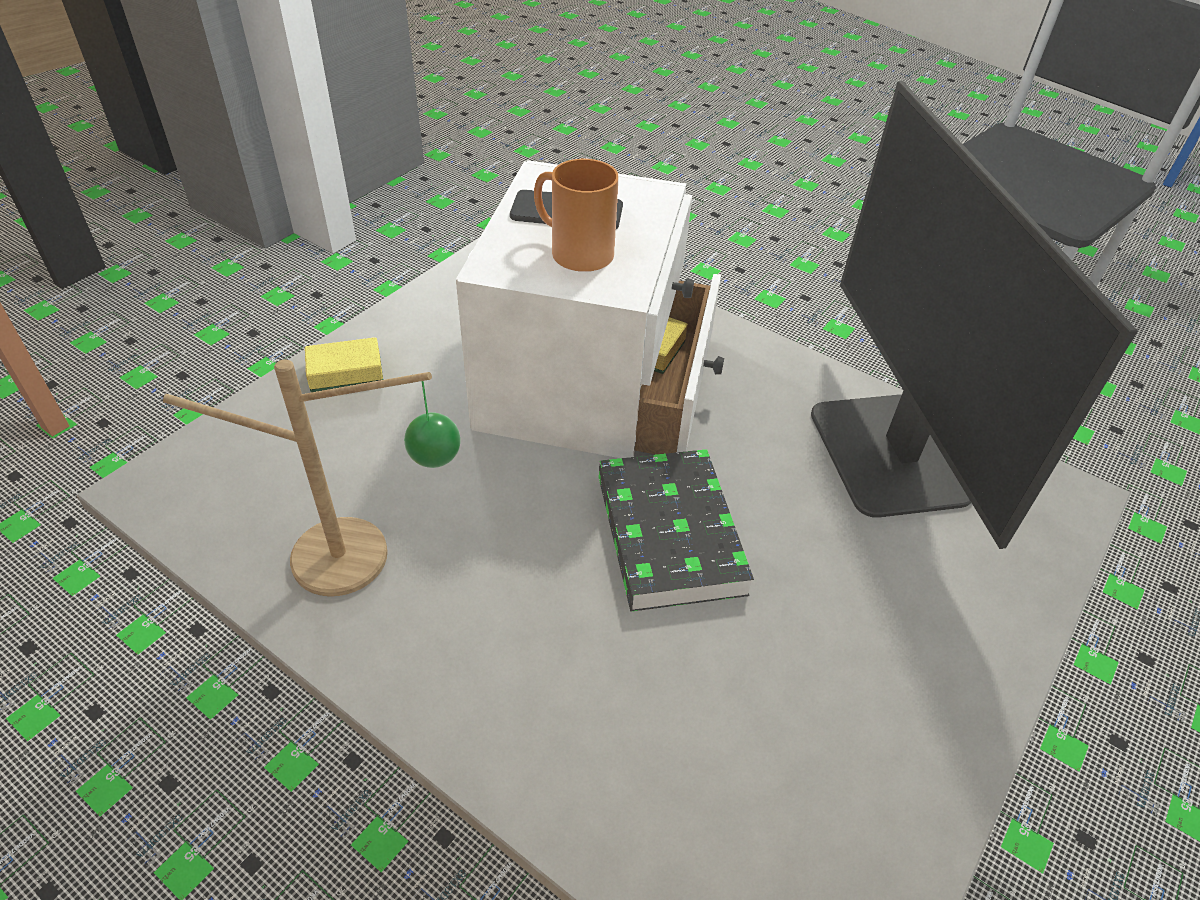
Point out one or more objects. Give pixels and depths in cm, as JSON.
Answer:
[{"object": "book", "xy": [672, 530], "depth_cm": 109.7}, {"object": "mug", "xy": [581, 213], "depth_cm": 103.4}]

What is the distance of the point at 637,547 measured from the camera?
1.077 m

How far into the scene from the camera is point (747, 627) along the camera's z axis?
104.4cm

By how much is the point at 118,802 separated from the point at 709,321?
128.0 centimetres

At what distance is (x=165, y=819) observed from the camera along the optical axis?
4.874 ft

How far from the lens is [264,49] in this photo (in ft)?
7.438

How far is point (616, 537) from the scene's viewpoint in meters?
1.100

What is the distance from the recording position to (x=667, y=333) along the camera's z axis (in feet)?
4.418

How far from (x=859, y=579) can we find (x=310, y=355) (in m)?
0.835

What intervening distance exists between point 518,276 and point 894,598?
60.9cm

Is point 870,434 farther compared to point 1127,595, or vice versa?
point 1127,595

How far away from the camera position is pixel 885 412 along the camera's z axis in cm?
129.8

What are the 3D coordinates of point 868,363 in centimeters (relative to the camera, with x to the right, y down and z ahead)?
(72.8, -23.5, 238.4)

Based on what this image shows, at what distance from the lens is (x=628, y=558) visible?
106.5 centimetres

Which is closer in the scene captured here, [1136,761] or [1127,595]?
[1136,761]

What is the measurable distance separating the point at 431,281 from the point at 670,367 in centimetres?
45.1

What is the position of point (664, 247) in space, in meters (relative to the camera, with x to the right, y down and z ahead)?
(0.083, -0.262, 1.137)

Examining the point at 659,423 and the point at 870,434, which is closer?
the point at 659,423
